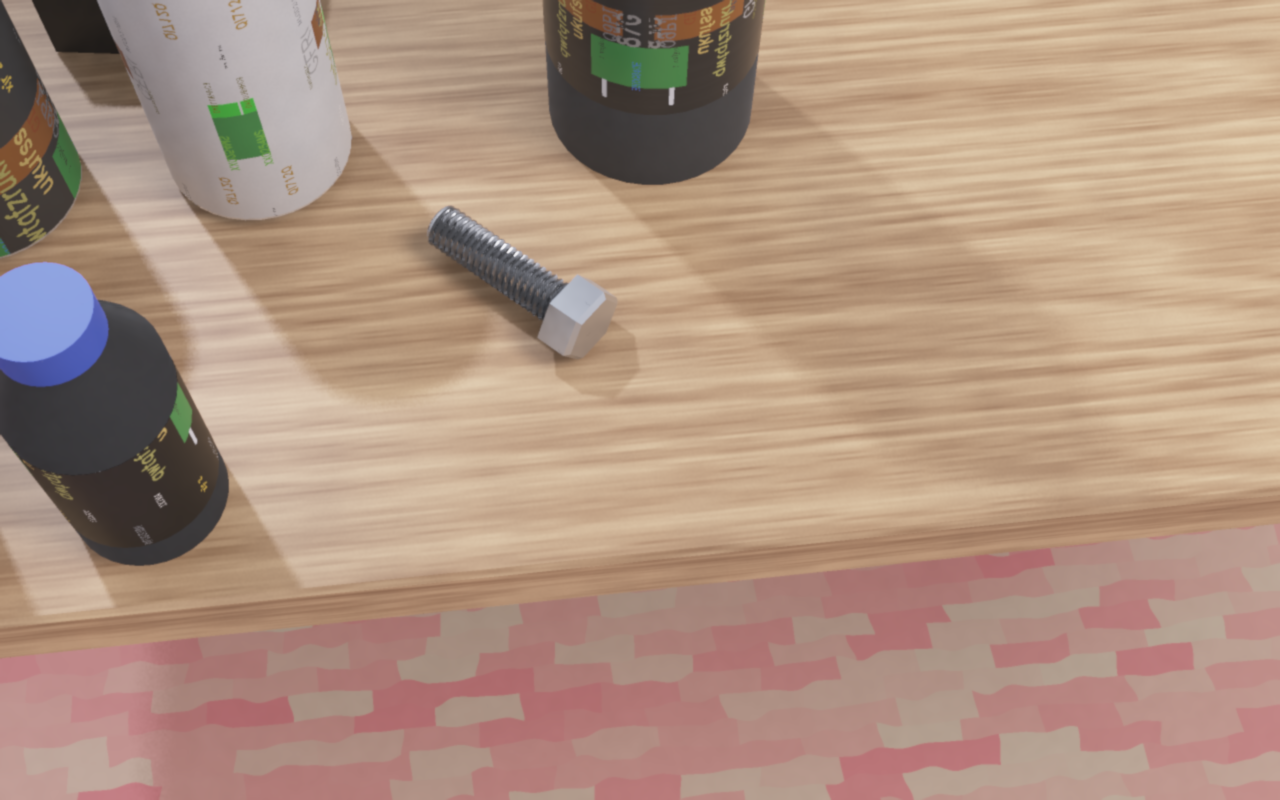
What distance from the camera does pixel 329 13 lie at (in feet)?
1.94

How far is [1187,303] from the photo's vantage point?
1.751 ft

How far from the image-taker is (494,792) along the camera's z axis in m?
1.24

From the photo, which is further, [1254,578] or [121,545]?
[1254,578]

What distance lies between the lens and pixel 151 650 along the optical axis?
4.236ft

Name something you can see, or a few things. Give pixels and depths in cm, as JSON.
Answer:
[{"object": "bolt", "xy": [527, 283], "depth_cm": 51.1}]

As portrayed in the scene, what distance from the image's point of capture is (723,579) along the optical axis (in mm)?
510

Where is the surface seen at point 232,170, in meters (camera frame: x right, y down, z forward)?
(-0.137, -0.077, 0.514)

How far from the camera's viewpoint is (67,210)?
1.766 feet

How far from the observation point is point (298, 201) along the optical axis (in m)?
0.54

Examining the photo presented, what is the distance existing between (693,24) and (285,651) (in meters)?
0.93

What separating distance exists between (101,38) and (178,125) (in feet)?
0.33

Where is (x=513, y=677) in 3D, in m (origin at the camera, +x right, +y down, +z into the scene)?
(-0.106, 0.233, 1.285)

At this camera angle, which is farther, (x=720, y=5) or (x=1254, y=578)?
(x=1254, y=578)

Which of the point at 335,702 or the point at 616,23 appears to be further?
the point at 335,702

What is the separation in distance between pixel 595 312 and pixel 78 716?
0.93 metres

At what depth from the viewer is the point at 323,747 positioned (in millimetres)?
1254

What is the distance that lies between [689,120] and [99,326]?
0.22m
